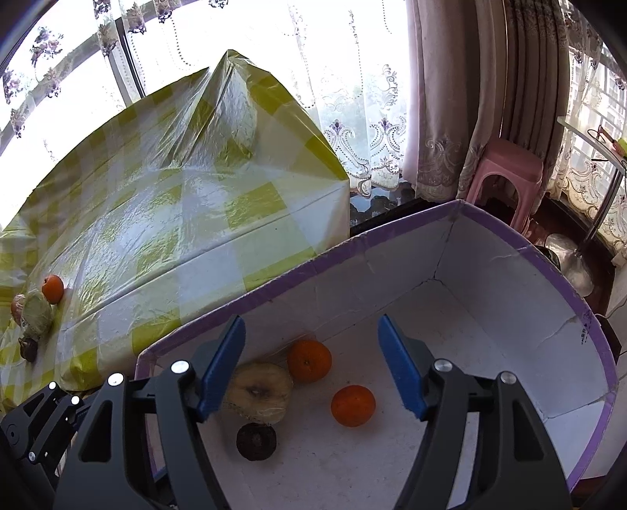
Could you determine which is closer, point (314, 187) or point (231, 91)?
point (314, 187)

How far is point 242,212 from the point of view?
0.739ft

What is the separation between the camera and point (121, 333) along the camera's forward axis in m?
0.16

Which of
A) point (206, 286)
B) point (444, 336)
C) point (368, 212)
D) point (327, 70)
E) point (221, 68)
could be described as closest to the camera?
point (206, 286)

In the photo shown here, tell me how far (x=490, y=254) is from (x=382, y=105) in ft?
2.83

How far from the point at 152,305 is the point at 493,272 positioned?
0.31 metres

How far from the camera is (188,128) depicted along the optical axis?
0.32m

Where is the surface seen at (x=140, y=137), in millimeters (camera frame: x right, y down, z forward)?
(-425, -300, 429)

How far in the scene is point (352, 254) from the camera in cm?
17.7

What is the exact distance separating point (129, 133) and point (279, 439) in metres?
0.71

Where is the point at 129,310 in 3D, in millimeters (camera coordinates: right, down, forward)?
(-167, 47, 171)

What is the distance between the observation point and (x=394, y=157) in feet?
3.27

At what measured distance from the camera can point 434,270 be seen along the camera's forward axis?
0.834 feet

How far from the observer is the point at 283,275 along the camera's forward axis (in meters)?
0.16

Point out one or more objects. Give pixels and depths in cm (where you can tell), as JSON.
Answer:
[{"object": "small dark fruit", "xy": [28, 348]}, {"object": "pale wrapped fruit", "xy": [259, 392], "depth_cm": 19.1}, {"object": "dark wrinkled fruit", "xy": [256, 441], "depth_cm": 16.4}, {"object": "greenish wrapped fruit", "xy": [36, 316]}, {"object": "yellow-checked tablecloth", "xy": [176, 220], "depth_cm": 24.3}, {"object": "pink stool", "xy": [510, 169], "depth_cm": 63.9}]

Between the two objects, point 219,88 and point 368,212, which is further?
point 368,212

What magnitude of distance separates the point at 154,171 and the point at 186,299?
364 millimetres

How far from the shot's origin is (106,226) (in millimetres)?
290
